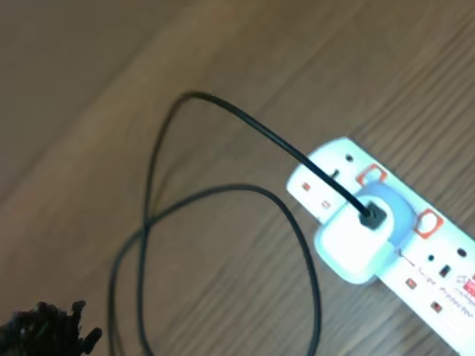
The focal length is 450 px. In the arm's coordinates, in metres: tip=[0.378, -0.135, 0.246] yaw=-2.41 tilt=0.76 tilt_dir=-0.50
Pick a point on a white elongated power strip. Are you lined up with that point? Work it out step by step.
White elongated power strip: at (445, 274)
Where the gripper would land if lowered vertically: (404, 305)
Gap right in the picture ≈ 0.030 m
Gap up in the picture ≈ 0.021 m
Picture right, in the arm's axes = (cos(yaw), sin(yaw)) = (cos(-2.41), sin(-2.41)) = (-0.744, -0.668)
Picture up, in the arm's axes = (-sin(yaw), cos(yaw)) = (0.668, -0.744)
Move = gap right * picture right + gap up * picture up = 0.030 * (-0.744, -0.668) + 0.021 * (0.668, -0.744) = (-0.008, -0.036) m
New position = tip + move = (0.378, -0.135) + (-0.008, -0.036) = (0.370, -0.171) m
Length of the move = sqrt((-0.008)^2 + (-0.036)^2) = 0.037 m
Lined up (within 0.02 m)? 0.037 >= 0.02, so no
